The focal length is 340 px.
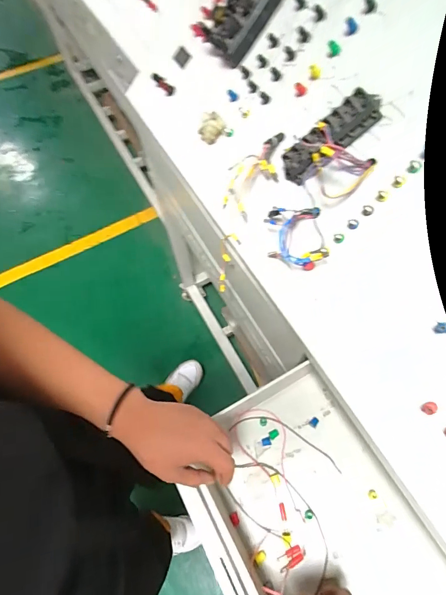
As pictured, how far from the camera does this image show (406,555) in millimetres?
496

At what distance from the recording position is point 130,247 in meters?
1.860

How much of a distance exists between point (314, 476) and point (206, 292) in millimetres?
1110

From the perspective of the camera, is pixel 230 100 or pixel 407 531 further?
pixel 230 100

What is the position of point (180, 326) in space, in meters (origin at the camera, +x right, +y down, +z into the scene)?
(-0.210, 0.146, 1.708)

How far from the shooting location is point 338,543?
0.513 meters

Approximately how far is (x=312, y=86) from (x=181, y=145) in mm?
388

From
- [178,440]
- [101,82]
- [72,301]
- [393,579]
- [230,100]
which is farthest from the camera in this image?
[101,82]

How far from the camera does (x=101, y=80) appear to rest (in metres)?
2.177

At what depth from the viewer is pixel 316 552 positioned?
505mm

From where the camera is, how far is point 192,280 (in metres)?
1.593

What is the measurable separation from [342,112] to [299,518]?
23.12 inches

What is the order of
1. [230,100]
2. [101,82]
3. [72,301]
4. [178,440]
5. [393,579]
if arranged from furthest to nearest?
1. [101,82]
2. [72,301]
3. [230,100]
4. [393,579]
5. [178,440]

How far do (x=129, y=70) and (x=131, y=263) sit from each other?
0.968 metres

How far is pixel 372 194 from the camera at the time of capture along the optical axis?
0.440 metres

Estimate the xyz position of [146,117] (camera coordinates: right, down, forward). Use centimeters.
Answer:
(-18.4, -43.1, 82.6)

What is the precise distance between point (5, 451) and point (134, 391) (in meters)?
0.161

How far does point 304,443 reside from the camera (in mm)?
572

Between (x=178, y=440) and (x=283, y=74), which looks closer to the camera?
(x=178, y=440)

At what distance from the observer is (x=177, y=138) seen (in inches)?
31.99

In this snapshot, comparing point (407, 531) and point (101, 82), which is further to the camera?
point (101, 82)

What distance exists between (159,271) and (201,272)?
0.347 meters

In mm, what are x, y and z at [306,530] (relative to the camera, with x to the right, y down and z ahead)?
(126, 351, 519)
